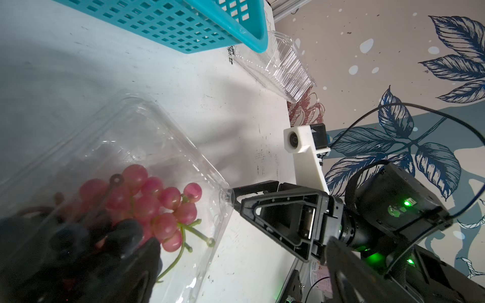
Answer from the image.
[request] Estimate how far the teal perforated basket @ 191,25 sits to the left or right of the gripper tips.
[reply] Left: 47 millimetres.
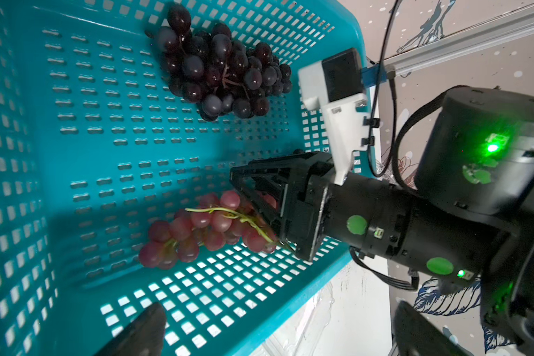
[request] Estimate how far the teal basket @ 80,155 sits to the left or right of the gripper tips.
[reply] Left: 144 millimetres.
